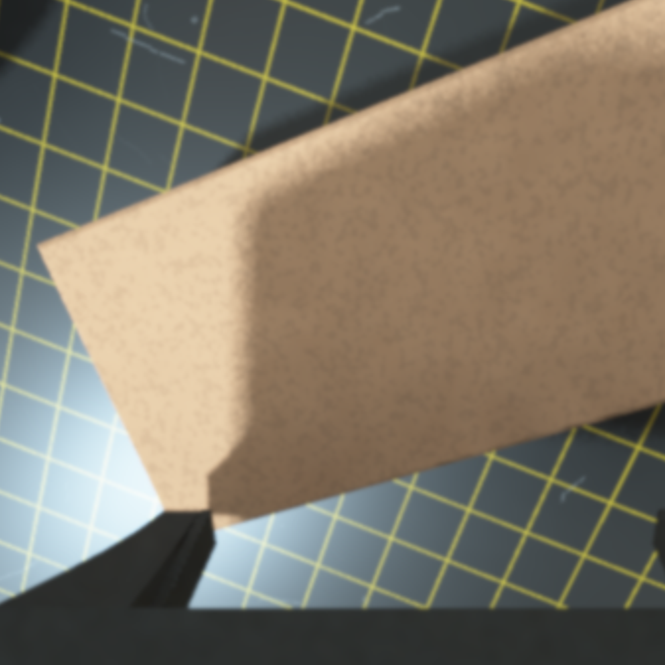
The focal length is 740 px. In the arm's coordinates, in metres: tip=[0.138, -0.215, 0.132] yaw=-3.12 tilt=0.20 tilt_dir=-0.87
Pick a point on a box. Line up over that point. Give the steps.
Box: at (500, 251)
Going straight down, the gripper lands at: (457, 443)
Gap right in the image ≈ 0.009 m
Gap up in the image ≈ 0.041 m
Image right, in the arm's axes = (cos(yaw), sin(yaw)) = (cos(-3.12), sin(-3.12)) = (-1.000, -0.022)
Image up, in the arm's axes = (-sin(yaw), cos(yaw)) = (0.022, -1.000)
Move = gap right × image right + gap up × image up = 0.009 × (-1.000, -0.022) + 0.041 × (0.022, -1.000) = (-0.008, -0.041) m
Goal = tip + move = (0.138, -0.215) + (-0.008, -0.041) = (0.130, -0.256) m
Length of the move = √((-0.008)² + (-0.041)²) = 0.042 m
Lined up before moving (within 0.02 m)? 0.042 ≥ 0.02, so no
